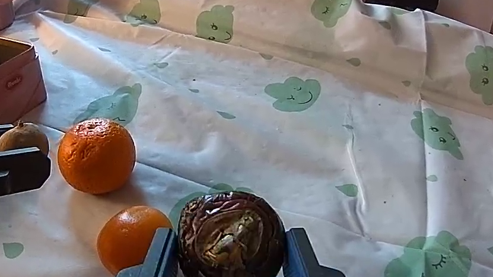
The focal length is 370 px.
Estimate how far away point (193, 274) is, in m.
0.107
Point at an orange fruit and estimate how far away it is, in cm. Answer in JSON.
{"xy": [96, 150], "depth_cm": 18.4}
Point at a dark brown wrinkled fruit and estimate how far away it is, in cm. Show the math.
Location: (231, 236)
Edge pixels: (179, 246), (284, 246)
Apparent size = 284 - 179 = 105 px
True size ≈ 3.3 cm
Depth = focal length · true size / apparent size = 370 · 3.3 / 105 = 11.6 cm
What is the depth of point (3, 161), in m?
0.128
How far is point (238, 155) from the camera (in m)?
0.231
